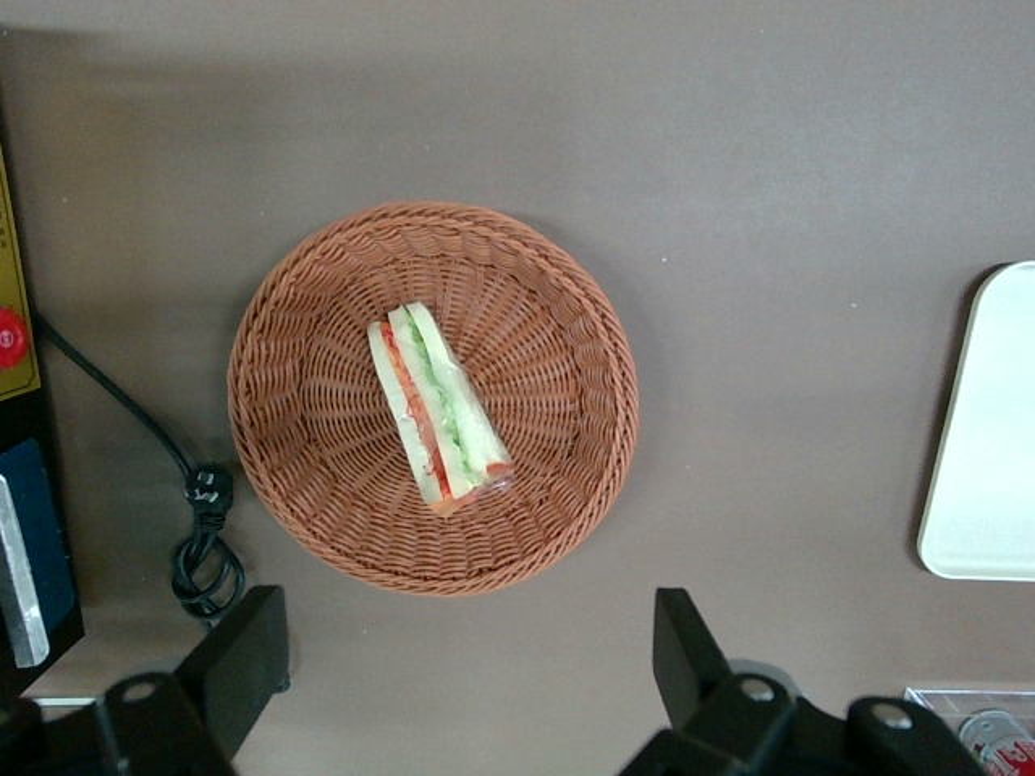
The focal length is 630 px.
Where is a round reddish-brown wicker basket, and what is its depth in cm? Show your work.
Position in the image: (566, 306)
Endpoints: (230, 398), (637, 398)
Size in the image = 637 - 230 = 407 px
Physical size ≈ 29.0 cm
Depth = focal length * physical size / size in the image = 630 * 29.0 / 407 = 44.9 cm
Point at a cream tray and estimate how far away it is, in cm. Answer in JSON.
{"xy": [990, 437], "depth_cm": 50.1}
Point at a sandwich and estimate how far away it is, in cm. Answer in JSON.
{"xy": [432, 411], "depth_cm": 41.0}
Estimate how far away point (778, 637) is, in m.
0.561
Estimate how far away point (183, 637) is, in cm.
56.6
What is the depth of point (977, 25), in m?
0.425
